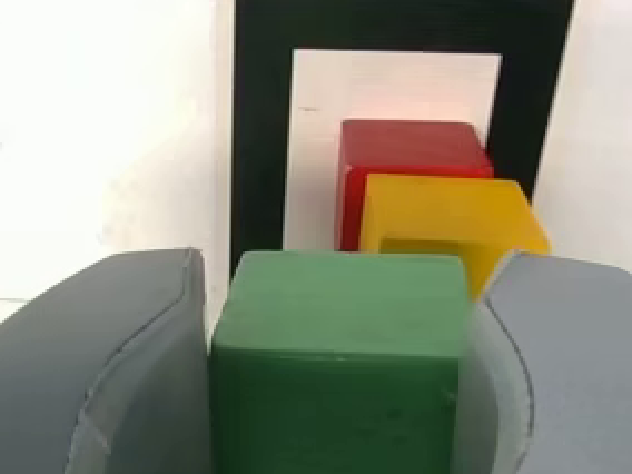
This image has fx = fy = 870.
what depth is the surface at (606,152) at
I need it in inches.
11.3 inches
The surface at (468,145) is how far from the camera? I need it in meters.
0.263 meters
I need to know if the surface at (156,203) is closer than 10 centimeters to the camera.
No
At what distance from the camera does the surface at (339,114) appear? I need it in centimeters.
28.0 centimeters
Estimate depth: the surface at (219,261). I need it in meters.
0.300 meters
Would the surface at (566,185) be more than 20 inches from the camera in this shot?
No
